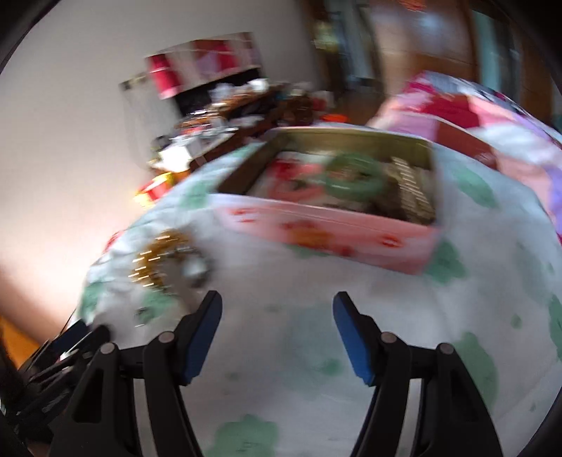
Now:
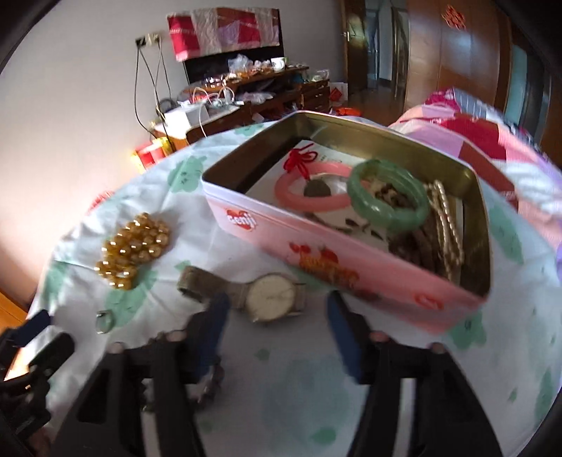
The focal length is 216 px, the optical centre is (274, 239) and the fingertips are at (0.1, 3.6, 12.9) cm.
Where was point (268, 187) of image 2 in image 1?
[264, 192]
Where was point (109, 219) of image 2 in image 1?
[135, 241]
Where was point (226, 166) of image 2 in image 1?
[229, 182]
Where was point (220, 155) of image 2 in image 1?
[222, 176]
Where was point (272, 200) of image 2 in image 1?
[267, 197]
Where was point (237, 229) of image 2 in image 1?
[243, 225]
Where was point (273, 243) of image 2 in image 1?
[270, 227]
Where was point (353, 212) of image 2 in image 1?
[331, 196]
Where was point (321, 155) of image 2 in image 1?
[301, 160]
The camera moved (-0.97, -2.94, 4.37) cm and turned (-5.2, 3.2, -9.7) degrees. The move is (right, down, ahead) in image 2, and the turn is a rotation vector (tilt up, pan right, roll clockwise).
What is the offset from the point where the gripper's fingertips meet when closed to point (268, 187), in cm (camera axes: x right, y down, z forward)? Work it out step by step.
Match in image 1: (264, 192)
Lens distortion: small
With the camera's turn undone = (264, 192) rotated by (5.2, -3.2, 9.7) degrees = (262, 169)
Shift in y = 169 - 187 = -18 px
Pixels from centre = 169 - 239 = -70 px
Depth = (focal length * move down - pixels from centre * move ahead) / shift = (216 * (-2.94) - (-70) * 4.37) / (-18) = (-635.04 - (-305.9)) / (-18) = -329.14 / (-18) = 18.3 cm
Right of the camera = (x - centre x) * depth / focal length = (268 - 274) * 18.3 / 216 = -0.5 cm
Down from the camera = (y - centre y) * depth / focal length = (187 - 239) * 18.3 / 216 = -4.4 cm
Offset = (right, down, depth) - fingertips = (-0.5, -4.4, 18.3) - (0.1, 3.6, 12.9) = (-0.6, -8.0, 5.4) cm
If I closed now, would that point be between the fingertips? no
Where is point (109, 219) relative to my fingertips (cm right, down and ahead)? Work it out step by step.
Match in image 1: (135, 241)
Lens distortion: large, but it has little effect on this depth
With the camera's turn undone = (135, 241) rotated by (5.2, -3.2, 9.7) degrees = (120, 195)
Shift in y = 195 - 219 = -24 px
Pixels from centre = 195 - 239 = -44 px
Depth = (focal length * move down - pixels from centre * move ahead) / shift = (216 * (-2.94) - (-44) * 4.37) / (-24) = (-635.04 - (-192.28)) / (-24) = -442.76 / (-24) = 18.4 cm
Right of the camera: about -18.1 cm
Down from the camera: about -2.2 cm
Offset = (right, down, depth) - fingertips = (-18.1, -2.2, 18.4) - (0.1, 3.6, 12.9) = (-18.2, -5.8, 5.5) cm
If I closed now, would that point be between the fingertips? no
